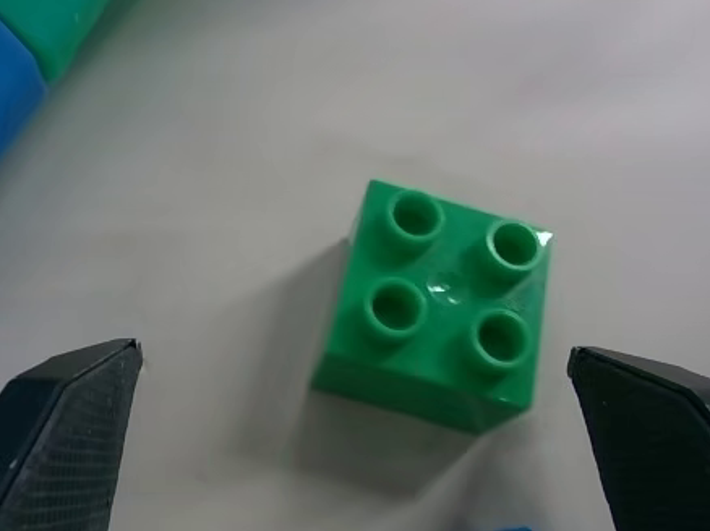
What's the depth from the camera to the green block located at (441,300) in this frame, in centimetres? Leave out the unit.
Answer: 10.3
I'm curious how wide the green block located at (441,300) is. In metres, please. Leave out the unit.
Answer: 0.032
